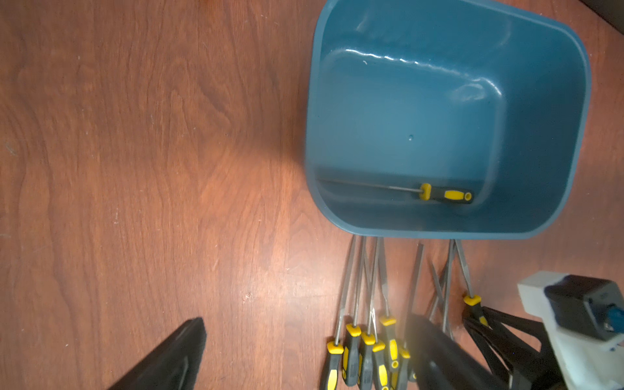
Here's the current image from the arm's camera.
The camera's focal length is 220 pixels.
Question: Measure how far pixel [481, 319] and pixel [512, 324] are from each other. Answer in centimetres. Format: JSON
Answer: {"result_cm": 3}

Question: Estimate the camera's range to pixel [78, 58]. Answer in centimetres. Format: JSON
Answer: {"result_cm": 17}

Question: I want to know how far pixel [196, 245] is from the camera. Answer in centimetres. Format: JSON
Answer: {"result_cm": 20}

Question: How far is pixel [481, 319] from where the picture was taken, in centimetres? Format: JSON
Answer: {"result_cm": 26}

